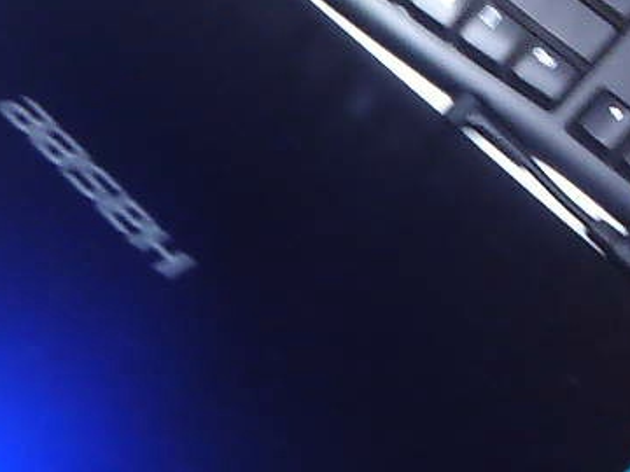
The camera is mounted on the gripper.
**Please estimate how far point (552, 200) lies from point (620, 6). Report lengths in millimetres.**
The vector from point (552, 200) to point (620, 6) has a length of 72 millimetres.

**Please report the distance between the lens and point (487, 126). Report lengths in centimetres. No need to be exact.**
The range from the camera to point (487, 126) is 30 centimetres.

